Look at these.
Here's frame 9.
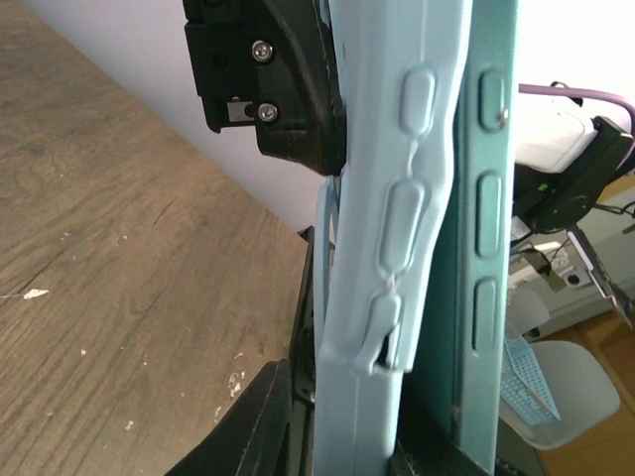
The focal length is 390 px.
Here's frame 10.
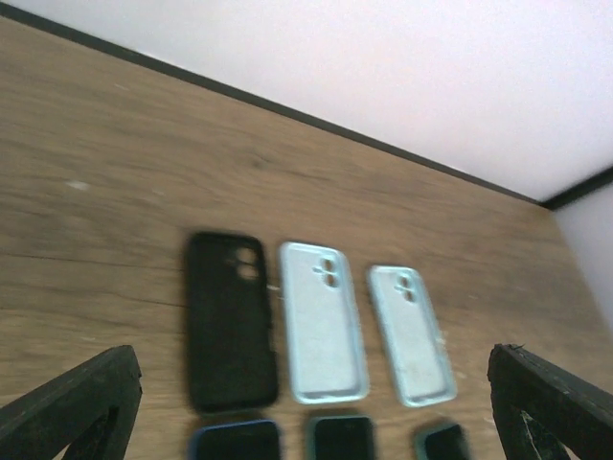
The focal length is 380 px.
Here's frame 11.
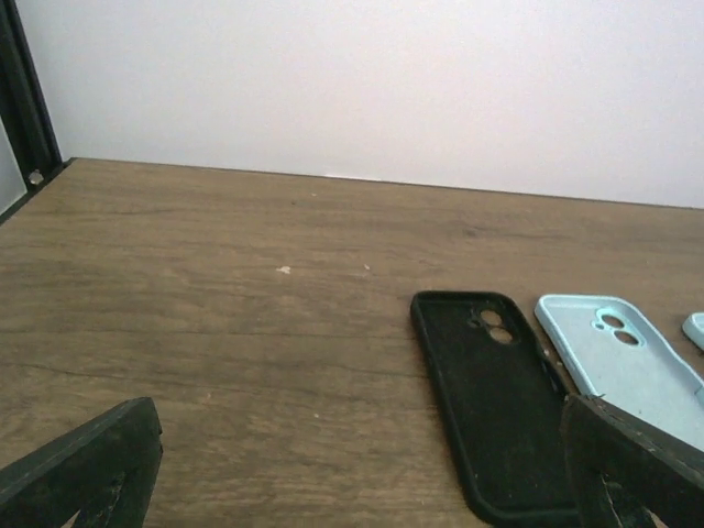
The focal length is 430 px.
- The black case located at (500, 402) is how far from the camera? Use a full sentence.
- The z-distance from the camera to the black case located at (500, 402) is 239 mm.
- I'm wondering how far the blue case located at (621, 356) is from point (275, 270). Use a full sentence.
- The segment joining point (275, 270) and the blue case located at (621, 356) has a length of 244 mm.
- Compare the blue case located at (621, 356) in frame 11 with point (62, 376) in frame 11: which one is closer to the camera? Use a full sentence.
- Between the blue case located at (621, 356) in frame 11 and point (62, 376) in frame 11, the one closer to the camera is point (62, 376) in frame 11.
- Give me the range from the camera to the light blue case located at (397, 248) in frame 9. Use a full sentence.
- The distance from the camera to the light blue case located at (397, 248) in frame 9 is 52 mm.
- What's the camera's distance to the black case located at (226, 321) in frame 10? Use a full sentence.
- The camera depth at the black case located at (226, 321) in frame 10 is 314 mm.
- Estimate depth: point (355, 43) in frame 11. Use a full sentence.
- Point (355, 43) in frame 11 has a depth from the camera of 413 mm.
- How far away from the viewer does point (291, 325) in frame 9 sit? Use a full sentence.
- Relative to the camera, point (291, 325) in frame 9 sits at a depth of 591 mm.
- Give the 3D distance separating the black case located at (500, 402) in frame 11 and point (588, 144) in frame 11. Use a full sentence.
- The distance separating the black case located at (500, 402) in frame 11 and point (588, 144) in frame 11 is roughly 385 mm.
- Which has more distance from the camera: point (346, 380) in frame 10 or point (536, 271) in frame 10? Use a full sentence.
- Measured from the camera, the farther of point (536, 271) in frame 10 and point (346, 380) in frame 10 is point (536, 271) in frame 10.
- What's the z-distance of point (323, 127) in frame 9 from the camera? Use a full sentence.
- The camera depth at point (323, 127) in frame 9 is 86 mm.
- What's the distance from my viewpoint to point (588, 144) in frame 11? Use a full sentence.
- Along the camera's viewing axis, point (588, 144) in frame 11 is 495 mm out.
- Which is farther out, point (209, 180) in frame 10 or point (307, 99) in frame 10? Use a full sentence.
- Of point (209, 180) in frame 10 and point (307, 99) in frame 10, the one farther from the camera is point (307, 99) in frame 10.
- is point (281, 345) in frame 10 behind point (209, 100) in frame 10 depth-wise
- No.
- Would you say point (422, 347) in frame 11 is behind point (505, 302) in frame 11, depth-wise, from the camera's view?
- No.
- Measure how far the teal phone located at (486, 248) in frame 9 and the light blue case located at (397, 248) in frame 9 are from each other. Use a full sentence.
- The light blue case located at (397, 248) in frame 9 lies at a distance from the teal phone located at (486, 248) in frame 9 of about 15 mm.
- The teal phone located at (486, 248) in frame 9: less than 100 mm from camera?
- Yes.
